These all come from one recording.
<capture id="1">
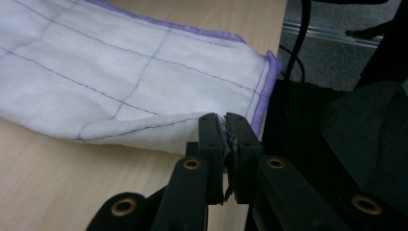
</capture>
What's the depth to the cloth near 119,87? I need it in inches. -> I'd say 6.0 inches.
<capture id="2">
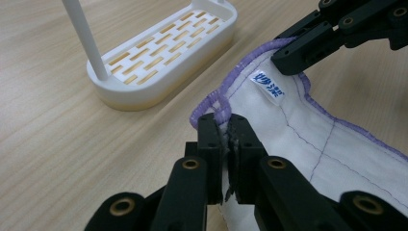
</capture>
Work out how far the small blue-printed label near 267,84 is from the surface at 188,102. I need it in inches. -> They're about 2.8 inches apart.
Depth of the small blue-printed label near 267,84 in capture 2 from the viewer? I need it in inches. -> 5.2 inches, roughly.
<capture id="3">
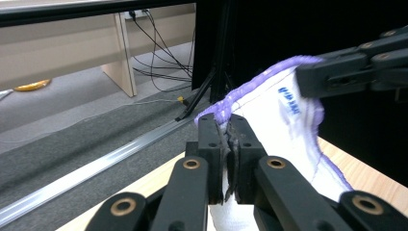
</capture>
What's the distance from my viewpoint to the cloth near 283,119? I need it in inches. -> Around 4.6 inches.
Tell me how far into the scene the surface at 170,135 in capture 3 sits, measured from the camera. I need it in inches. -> It's roughly 54.2 inches from the lens.
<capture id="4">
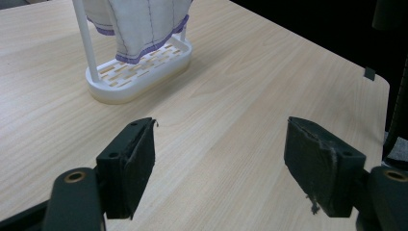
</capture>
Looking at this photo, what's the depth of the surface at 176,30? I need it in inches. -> The surface at 176,30 sits about 10.2 inches away.
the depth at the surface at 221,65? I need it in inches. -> Around 14.0 inches.
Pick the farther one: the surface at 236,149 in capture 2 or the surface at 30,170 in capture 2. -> The surface at 30,170 in capture 2 lies farther out.
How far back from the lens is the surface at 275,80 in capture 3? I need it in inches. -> I'd say 5.2 inches.
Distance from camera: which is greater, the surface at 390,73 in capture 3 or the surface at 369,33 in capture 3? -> That would be the surface at 369,33 in capture 3.
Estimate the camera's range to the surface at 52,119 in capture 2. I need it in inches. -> The camera is 6.2 inches from the surface at 52,119 in capture 2.
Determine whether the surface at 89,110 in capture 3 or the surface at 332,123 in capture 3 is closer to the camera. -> Looks like the surface at 332,123 in capture 3.
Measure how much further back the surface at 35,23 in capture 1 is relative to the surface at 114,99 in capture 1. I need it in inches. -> 1.4 inches.
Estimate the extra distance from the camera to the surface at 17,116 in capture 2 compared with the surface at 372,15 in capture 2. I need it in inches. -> It's 1.7 inches deeper.
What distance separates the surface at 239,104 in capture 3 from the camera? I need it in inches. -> 4.7 inches or so.
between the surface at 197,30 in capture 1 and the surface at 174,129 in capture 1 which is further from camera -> It would be the surface at 197,30 in capture 1.
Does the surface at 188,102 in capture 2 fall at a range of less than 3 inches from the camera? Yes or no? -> no
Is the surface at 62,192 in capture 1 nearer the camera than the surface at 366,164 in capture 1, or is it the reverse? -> That's the surface at 62,192 in capture 1.
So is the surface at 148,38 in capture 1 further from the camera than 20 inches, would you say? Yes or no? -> no
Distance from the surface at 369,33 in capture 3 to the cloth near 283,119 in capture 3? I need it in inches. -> About 35.2 inches, straight-line.
